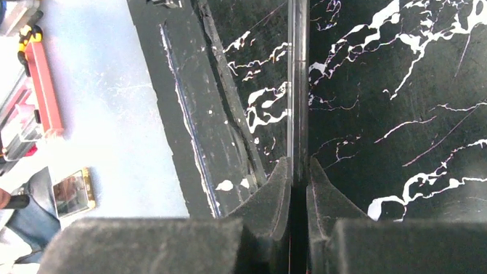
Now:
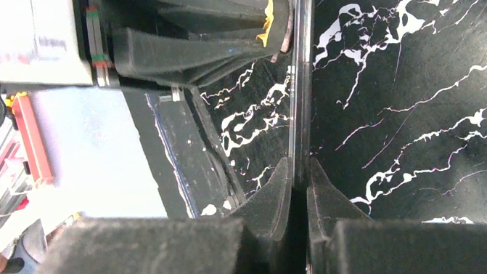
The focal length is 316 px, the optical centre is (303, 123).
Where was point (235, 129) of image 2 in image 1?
[263, 106]
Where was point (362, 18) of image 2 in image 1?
[427, 0]
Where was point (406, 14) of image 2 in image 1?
[482, 1]
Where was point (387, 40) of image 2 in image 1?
[453, 29]
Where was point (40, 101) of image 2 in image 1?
[54, 48]
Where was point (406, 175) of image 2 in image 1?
[452, 180]
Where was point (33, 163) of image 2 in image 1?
[44, 114]
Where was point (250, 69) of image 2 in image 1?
[288, 42]
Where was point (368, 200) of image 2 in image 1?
[404, 201]
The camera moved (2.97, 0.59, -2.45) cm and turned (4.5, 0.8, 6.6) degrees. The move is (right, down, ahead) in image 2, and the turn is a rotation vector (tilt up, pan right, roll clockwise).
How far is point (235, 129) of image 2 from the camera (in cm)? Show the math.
Same point in image 1: (263, 106)
Lens distortion: small
With the camera's turn undone = (263, 106) rotated by (-4.5, -0.8, -6.6) degrees = (258, 136)
Disparity in x = 258 - 235 = 23 px
Pixels from centre = 258 - 303 = -45 px
Depth = (focal length × move right - pixels from centre × move ahead) / disparity = (316 × 2.97 - (-45) × (-2.45)) / 23 = (938.52 - 110.25) / 23 = 828.27 / 23 = 36.0 cm
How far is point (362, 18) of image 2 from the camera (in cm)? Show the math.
Same point in image 1: (427, 0)
Lens distortion: small
With the camera's turn undone = (427, 0) rotated by (-4.5, -0.8, -6.6) degrees = (405, 16)
Disparity in x = 405 - 362 = 43 px
Pixels from centre = 405 - 303 = 102 px
Depth = (focal length × move right - pixels from centre × move ahead) / disparity = (316 × 2.97 - 102 × (-2.45)) / 43 = (938.52 - (-249.9)) / 43 = 1188.42 / 43 = 27.6 cm
